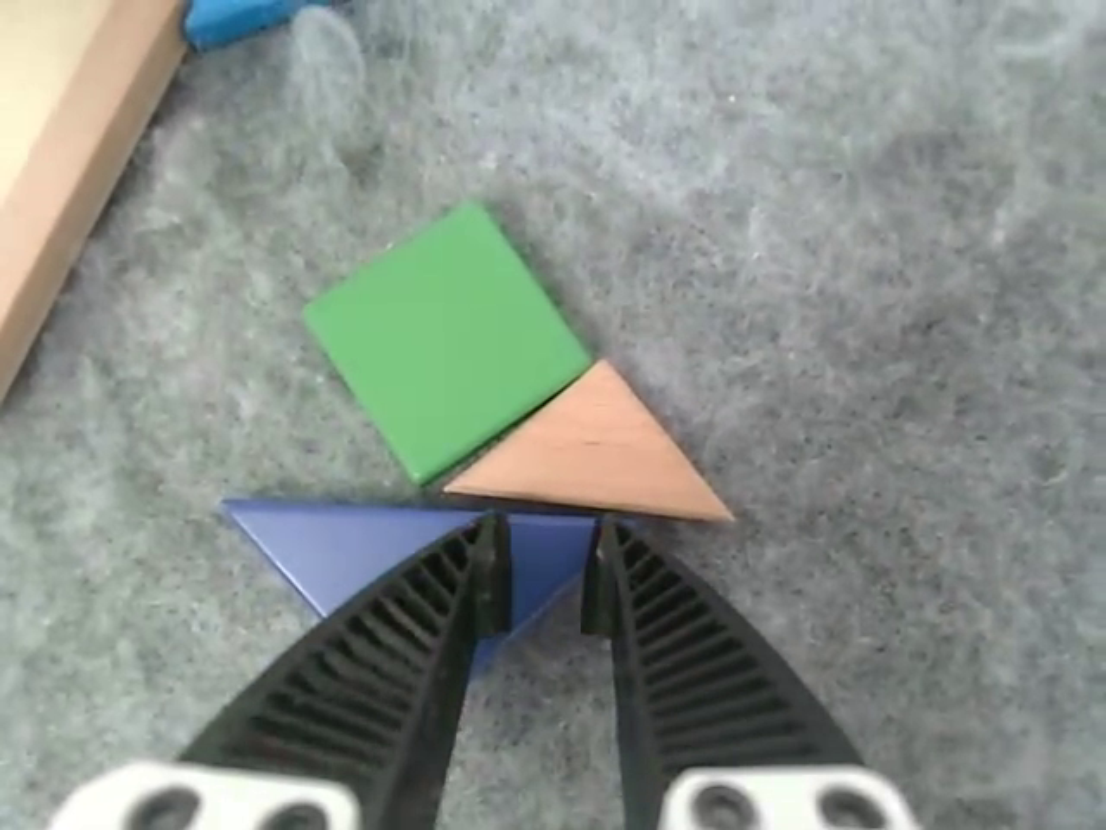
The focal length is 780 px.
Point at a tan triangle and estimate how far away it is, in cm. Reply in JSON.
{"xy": [597, 453], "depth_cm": 13.0}
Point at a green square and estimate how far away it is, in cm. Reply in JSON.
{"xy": [444, 338], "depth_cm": 13.1}
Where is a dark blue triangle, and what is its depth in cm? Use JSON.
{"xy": [346, 545], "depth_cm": 12.7}
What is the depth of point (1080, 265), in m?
0.14
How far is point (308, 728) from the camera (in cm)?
8.3
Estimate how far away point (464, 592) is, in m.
0.11
